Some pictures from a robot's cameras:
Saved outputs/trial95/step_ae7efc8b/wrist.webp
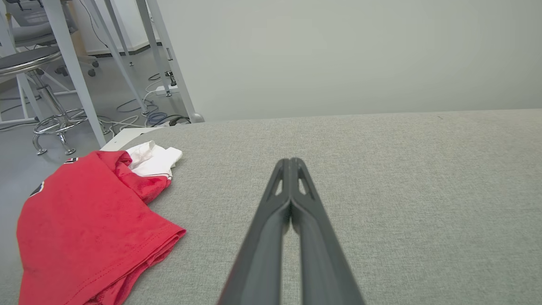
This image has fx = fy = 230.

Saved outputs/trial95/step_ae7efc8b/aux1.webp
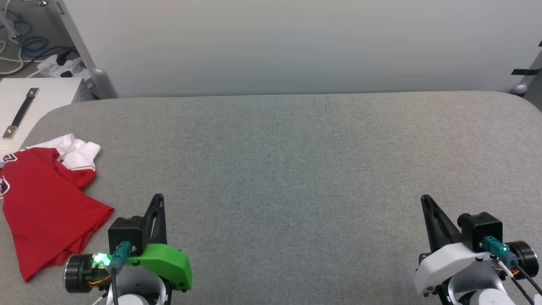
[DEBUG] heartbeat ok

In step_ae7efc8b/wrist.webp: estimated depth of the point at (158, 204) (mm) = 306
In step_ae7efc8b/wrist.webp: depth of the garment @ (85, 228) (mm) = 238
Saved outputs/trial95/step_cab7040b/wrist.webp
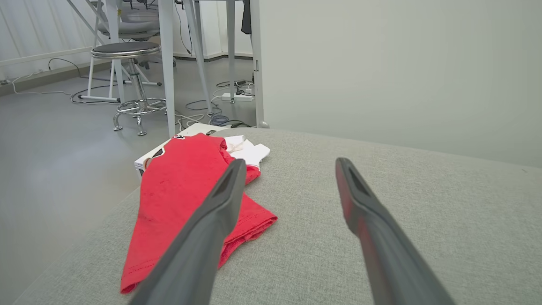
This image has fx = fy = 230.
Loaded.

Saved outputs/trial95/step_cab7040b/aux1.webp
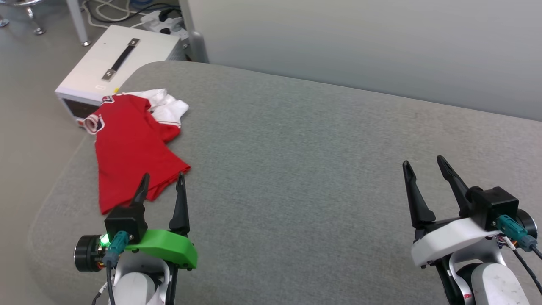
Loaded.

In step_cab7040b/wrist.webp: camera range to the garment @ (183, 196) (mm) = 266
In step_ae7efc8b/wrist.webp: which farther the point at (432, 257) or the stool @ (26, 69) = stool @ (26, 69)
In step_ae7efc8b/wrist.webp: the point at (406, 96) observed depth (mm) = 623
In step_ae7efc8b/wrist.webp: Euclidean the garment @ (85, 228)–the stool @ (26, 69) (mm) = 1164
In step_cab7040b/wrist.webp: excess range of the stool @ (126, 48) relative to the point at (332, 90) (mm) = 473
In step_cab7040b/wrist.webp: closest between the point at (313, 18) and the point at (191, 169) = point at (191, 169)
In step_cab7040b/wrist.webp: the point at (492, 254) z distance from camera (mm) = 229
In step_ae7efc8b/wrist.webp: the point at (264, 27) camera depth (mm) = 573
